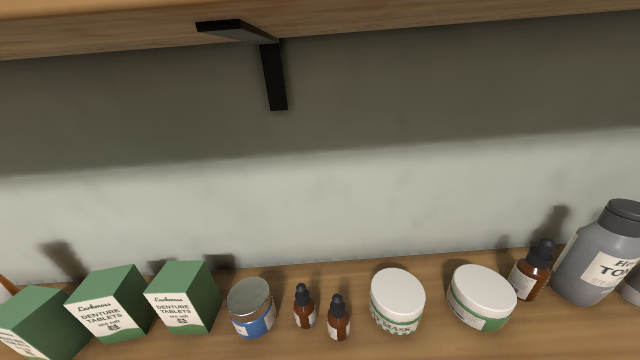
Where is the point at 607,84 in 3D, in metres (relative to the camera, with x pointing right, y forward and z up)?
(0.324, 0.253, 0.108)

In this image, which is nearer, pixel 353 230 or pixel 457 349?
pixel 457 349

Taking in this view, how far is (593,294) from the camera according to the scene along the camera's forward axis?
267 millimetres

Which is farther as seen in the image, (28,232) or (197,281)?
(28,232)

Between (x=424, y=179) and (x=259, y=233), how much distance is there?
25.1 centimetres

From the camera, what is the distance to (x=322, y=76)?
23.9cm

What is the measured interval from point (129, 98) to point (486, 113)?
0.403m

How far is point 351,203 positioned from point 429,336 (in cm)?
18.3

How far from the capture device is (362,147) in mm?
280

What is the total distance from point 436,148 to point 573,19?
0.555 ft

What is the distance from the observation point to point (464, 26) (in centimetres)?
22.1

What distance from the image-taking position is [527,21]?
0.221 metres

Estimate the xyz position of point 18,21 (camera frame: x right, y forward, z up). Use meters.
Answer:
(-0.101, 0.075, 0.053)

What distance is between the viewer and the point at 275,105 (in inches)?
9.72

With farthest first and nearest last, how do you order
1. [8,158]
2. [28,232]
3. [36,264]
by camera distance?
[36,264] → [28,232] → [8,158]

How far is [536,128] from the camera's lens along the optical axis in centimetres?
27.5

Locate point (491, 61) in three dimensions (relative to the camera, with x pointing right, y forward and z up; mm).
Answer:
(181, 237, 125)

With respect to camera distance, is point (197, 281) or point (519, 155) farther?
point (519, 155)

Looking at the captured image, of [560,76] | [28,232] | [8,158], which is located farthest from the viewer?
[28,232]

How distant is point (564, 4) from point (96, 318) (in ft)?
1.667

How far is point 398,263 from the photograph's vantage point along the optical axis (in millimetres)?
361

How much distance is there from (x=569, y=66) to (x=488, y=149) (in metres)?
0.109

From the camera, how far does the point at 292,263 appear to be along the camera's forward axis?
0.376 meters
